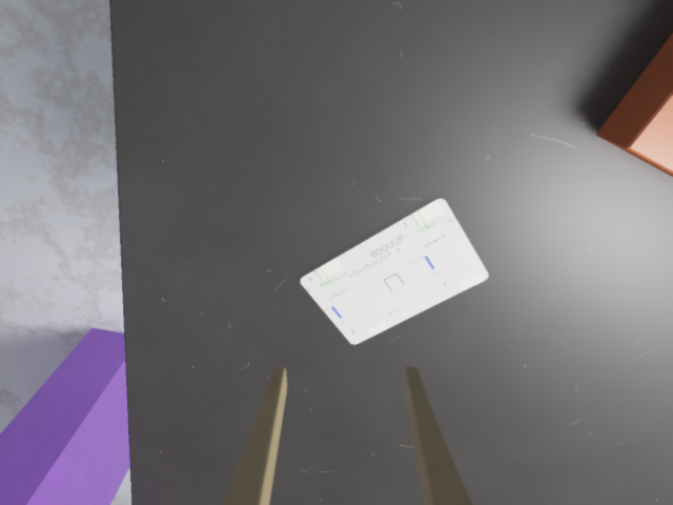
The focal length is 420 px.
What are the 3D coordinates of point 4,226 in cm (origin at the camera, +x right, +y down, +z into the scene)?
(-83.8, -6.5, 105.4)

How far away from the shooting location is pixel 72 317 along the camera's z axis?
1184 mm

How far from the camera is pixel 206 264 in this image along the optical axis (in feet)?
0.726

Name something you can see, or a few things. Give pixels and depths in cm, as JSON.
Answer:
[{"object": "card", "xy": [396, 273], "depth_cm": 21.9}]

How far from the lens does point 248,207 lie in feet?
0.674

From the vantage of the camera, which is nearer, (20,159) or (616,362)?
(616,362)

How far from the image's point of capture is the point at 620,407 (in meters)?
0.262

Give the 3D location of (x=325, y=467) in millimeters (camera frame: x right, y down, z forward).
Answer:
(-8, 154, 298)

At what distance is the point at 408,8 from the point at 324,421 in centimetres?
23.8

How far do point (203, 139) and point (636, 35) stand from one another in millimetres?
185

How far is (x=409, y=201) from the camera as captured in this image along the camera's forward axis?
0.661 ft

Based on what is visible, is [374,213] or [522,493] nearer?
[374,213]

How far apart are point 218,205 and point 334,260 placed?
0.212 ft

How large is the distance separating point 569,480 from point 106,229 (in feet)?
3.547

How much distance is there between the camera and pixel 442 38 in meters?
0.168

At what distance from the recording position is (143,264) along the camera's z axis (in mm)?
222

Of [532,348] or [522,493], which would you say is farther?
[522,493]

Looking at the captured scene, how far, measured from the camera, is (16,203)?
1023 millimetres
